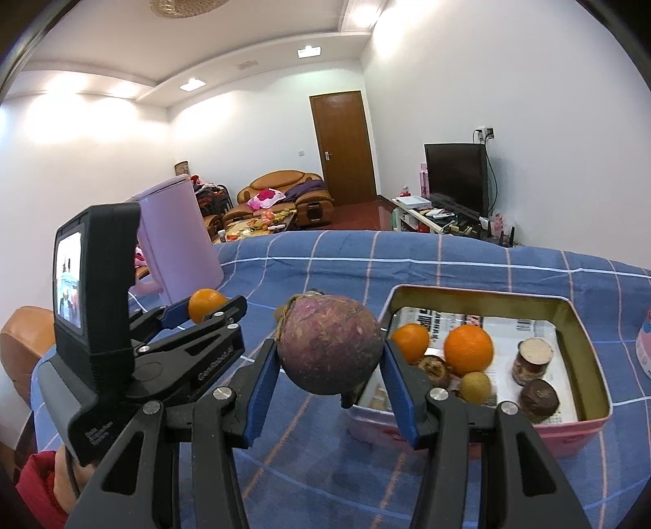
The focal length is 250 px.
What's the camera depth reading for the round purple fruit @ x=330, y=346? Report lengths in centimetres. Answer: Its depth is about 9 cm.
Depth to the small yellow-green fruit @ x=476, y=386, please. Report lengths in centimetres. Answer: 15 cm, roughly.
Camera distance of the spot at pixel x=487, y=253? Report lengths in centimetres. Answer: Somewhere near 26 cm.
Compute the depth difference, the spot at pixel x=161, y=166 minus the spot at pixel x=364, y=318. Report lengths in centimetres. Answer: by 322 cm
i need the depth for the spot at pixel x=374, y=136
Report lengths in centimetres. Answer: About 371 cm from the camera.
